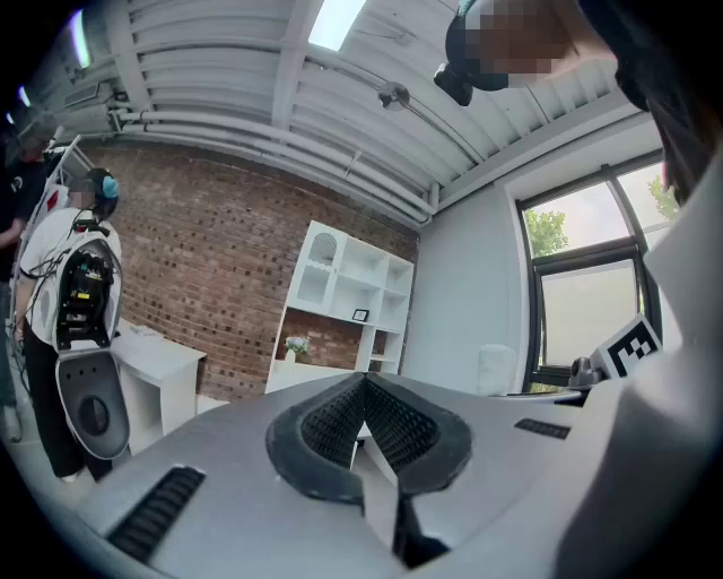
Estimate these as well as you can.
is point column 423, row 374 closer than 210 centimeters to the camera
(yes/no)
Yes
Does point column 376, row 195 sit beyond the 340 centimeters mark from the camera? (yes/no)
No
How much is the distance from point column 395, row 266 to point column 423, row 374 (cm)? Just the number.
110.0
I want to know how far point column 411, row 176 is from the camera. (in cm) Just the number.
169.4
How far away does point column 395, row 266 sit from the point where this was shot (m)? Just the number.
1.634
